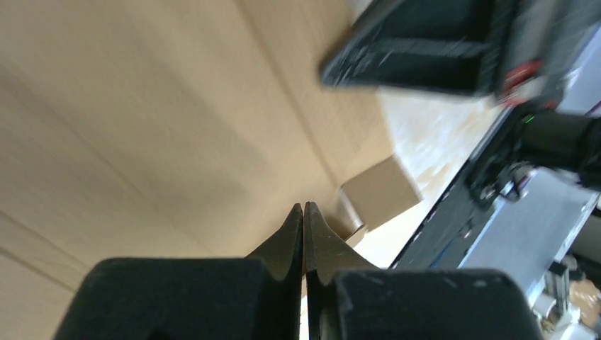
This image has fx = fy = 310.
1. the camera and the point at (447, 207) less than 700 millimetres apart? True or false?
true
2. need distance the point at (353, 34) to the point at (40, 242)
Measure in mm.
169 millimetres
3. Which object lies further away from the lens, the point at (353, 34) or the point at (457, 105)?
the point at (457, 105)
